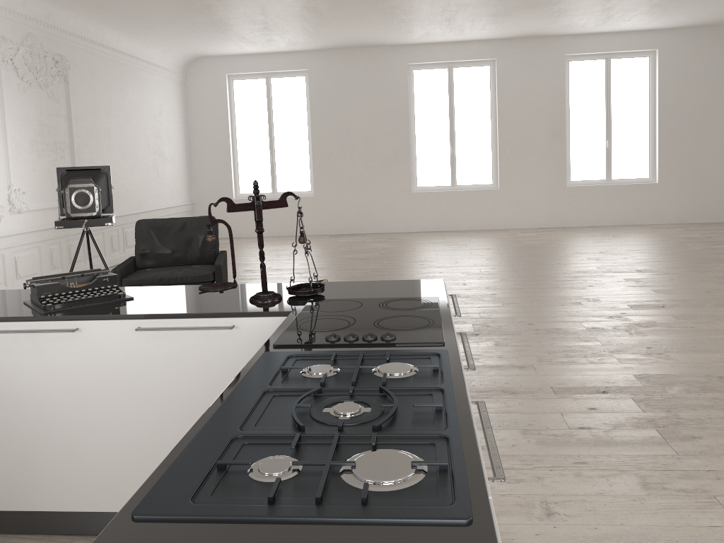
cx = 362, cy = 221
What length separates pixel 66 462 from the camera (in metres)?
2.44

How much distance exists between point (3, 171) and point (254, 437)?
7379 mm

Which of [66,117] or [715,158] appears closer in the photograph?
[66,117]

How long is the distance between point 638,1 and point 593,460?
8964mm

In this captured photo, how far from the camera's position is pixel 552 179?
12.7m

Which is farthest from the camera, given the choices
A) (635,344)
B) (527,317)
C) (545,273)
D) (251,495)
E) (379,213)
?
(379,213)

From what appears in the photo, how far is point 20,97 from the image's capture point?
25.3 ft

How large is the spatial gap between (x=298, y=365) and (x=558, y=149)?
38.9 feet

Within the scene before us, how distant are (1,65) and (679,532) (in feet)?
26.1

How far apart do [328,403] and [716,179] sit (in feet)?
43.2

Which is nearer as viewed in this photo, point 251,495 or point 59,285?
point 251,495

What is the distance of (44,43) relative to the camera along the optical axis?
27.1 ft

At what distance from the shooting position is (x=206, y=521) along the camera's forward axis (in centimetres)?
94

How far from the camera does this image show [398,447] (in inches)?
45.4

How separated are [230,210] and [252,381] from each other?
3.44 ft

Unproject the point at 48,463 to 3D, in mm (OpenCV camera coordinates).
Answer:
(-1230, 949, 2451)

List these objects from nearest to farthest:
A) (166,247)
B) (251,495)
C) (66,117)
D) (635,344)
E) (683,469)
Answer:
(251,495), (683,469), (635,344), (166,247), (66,117)

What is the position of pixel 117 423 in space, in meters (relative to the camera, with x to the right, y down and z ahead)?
(-0.94, 0.78, 2.41)

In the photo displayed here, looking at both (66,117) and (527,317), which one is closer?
(527,317)

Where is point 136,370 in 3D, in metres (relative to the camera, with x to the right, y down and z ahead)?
(-0.86, 0.57, 2.38)

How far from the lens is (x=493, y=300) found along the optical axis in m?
6.30

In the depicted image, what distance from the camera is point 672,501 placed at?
2.54 m

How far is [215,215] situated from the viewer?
13401 millimetres
